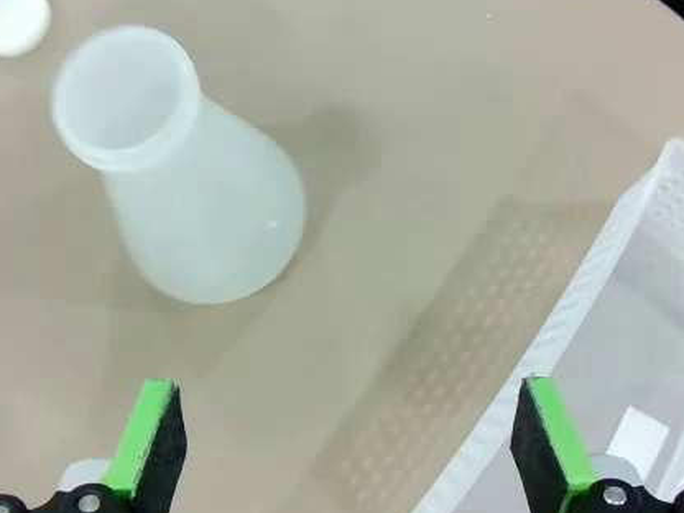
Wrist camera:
Input: What's the 3D distance pixel (56, 20) to the small white round cap near (13, 17)?
Output: Straight line: 3 cm.
Input: Let me know whether the small white round cap near (13, 17) is farther from the camera than 86 cm.
Output: no
Input: distance from camera to pixel (357, 109)?
Output: About 35 cm.
Input: need distance pixel (528, 12) to pixel (4, 117)
Output: They're about 36 cm apart.
Input: 30 cm — is pixel (132, 46) closer than that to the camera?
Output: yes
